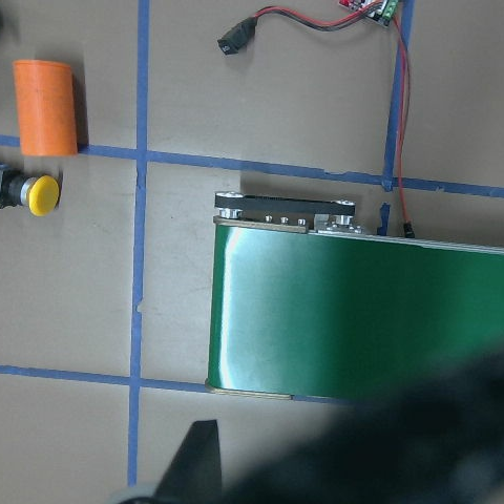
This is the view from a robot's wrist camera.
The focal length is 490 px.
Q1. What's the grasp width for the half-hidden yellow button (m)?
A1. Looks like 0.035 m.

